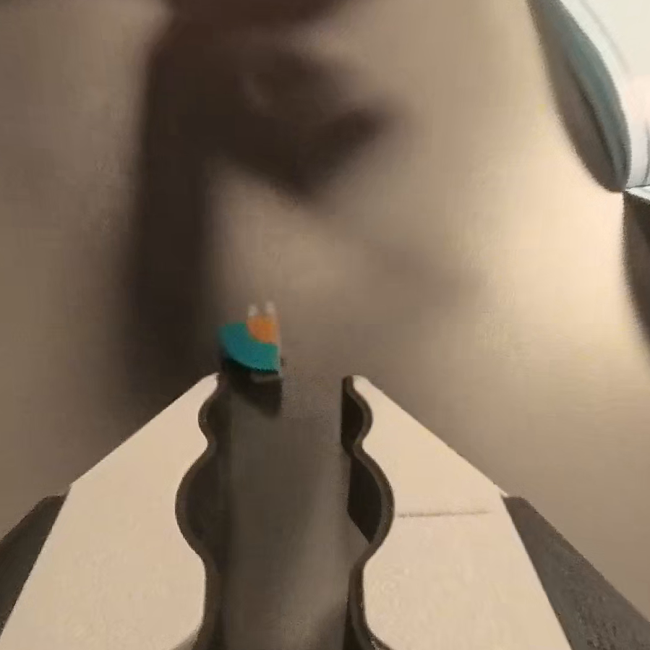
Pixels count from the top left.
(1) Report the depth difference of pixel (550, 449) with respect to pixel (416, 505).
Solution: 7.4 cm
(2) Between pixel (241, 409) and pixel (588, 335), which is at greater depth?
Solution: pixel (588, 335)
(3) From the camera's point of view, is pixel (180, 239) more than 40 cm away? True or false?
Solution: false
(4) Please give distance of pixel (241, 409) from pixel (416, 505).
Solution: 7.7 cm
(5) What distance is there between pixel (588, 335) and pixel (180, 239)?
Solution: 12.7 cm
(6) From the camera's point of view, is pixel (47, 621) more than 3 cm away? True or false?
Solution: true
